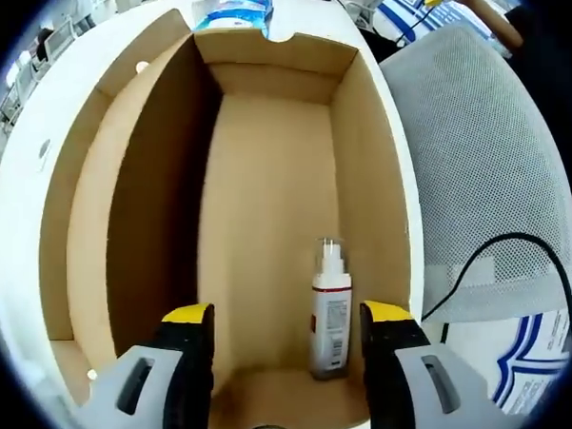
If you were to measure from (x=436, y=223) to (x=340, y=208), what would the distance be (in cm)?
14.9

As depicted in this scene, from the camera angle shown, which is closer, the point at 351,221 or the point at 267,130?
the point at 351,221

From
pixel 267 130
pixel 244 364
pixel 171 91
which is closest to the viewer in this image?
pixel 171 91

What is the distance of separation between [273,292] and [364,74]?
20.0 centimetres

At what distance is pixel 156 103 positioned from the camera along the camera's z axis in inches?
3.73

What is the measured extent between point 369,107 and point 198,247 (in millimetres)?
177

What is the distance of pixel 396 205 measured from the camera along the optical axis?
0.105m

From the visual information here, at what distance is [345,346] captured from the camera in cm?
13.1

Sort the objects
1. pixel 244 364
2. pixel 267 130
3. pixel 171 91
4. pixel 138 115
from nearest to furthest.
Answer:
pixel 138 115
pixel 171 91
pixel 244 364
pixel 267 130

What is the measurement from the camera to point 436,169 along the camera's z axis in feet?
0.718

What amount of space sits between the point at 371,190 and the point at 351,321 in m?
0.104

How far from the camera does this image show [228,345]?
14.1 cm

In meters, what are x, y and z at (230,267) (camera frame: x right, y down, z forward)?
(-0.045, 0.044, 0.157)

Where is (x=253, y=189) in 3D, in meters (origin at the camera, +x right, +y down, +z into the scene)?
(-0.028, -0.022, 0.174)

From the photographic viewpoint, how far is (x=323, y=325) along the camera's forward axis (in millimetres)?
134

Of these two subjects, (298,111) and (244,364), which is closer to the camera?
(244,364)

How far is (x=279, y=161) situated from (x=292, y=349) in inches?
6.84

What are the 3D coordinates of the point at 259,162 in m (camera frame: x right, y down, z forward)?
(-0.025, -0.048, 0.181)

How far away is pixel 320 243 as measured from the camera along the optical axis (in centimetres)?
17.5

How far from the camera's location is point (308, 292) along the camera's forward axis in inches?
6.44

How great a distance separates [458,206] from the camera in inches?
7.24

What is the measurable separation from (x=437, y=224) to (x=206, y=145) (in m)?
0.287

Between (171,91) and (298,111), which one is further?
(298,111)
